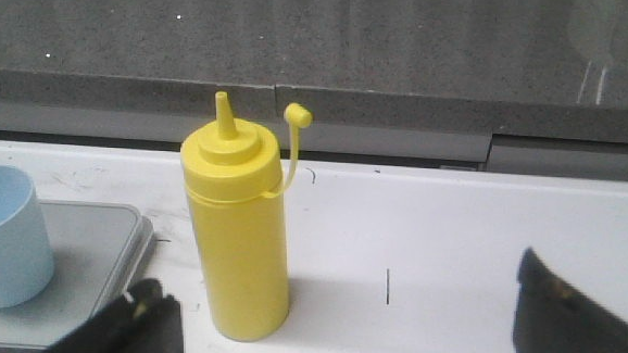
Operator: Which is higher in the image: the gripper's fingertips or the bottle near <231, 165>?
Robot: The bottle near <231, 165>.
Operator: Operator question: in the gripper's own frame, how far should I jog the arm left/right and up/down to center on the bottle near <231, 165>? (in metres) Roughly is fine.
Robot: Left: 0.06 metres / down: 0.04 metres.
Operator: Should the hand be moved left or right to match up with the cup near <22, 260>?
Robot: Left.
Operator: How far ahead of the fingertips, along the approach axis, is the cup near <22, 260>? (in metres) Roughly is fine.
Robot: About 0.22 metres.
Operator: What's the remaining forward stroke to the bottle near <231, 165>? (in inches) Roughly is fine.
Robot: About 8 inches.
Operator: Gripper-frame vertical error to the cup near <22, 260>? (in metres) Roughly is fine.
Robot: Down: 0.11 metres.
